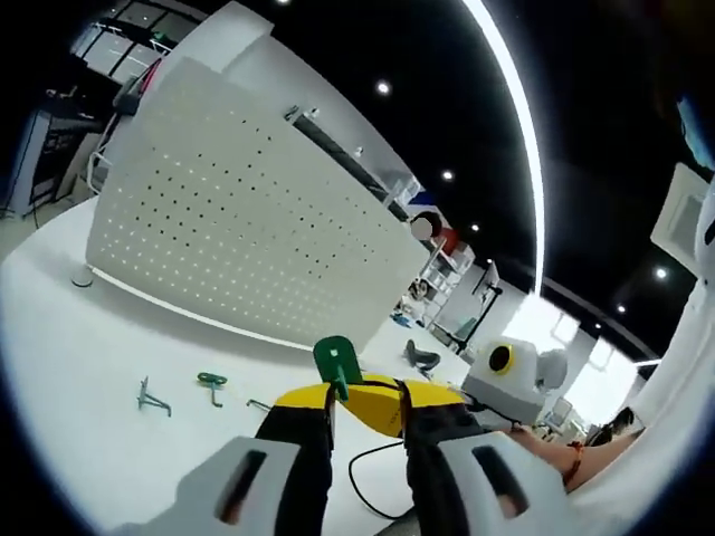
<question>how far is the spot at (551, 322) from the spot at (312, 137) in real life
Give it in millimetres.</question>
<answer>Close to 6040 mm.</answer>
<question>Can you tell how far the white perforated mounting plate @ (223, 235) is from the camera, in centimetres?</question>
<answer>32.6 cm.</answer>
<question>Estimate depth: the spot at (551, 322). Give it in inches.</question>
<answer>Looks like 166.7 in.</answer>
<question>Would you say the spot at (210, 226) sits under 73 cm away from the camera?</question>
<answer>yes</answer>
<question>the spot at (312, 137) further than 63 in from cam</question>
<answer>yes</answer>
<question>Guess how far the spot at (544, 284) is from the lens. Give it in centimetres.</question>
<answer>Its depth is about 413.4 cm.</answer>
